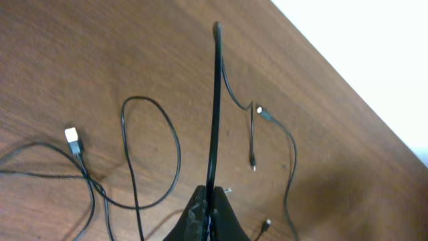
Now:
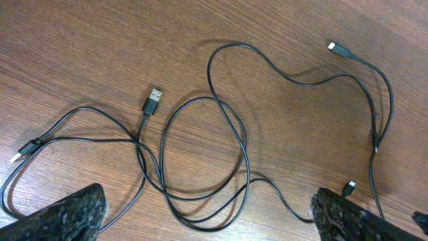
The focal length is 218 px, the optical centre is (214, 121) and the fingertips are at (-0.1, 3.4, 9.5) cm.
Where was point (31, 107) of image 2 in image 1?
out of view
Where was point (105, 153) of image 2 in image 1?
[53, 190]
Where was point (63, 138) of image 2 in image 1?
[7, 173]
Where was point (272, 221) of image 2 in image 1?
out of view
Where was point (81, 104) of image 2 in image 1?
[36, 139]
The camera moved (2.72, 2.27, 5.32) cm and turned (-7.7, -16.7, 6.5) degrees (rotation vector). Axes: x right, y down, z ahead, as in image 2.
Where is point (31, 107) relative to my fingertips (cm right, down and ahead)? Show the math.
Match in image 1: out of view, so can't triangulate
Estimated depth ~ 23.7 cm
Right of the camera ~ -20.3 cm
Down from the camera ~ -1.5 cm
Offset = (right, down, depth) - fingertips = (-20.3, -1.5, 23.7) - (-0.1, 3.4, 9.5) = (-20.2, -4.9, 14.2) cm
Between the fingers? no
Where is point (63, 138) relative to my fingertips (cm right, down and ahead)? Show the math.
Match in image 1: (7, 173)
Lens distortion: small
Without the rotation = (7, 173) rotated by (7.7, 16.7, -6.5) degrees = (111, 151)
Disparity in x = 111 - 63 = 48 px
Pixels from centre = 111 - 214 = -103 px
Depth = (focal length * move right - pixels from centre * move ahead) / disparity = (218 * 2.72 - (-103) * 5.32) / 48 = (592.96 - (-547.96)) / 48 = 1140.92 / 48 = 23.8 cm
Right of the camera ~ -16.8 cm
Down from the camera ~ 2.0 cm
Offset = (right, down, depth) - fingertips = (-16.8, 2.0, 23.8) - (-0.1, 3.4, 9.5) = (-16.7, -1.4, 14.3) cm
Between the fingers? no
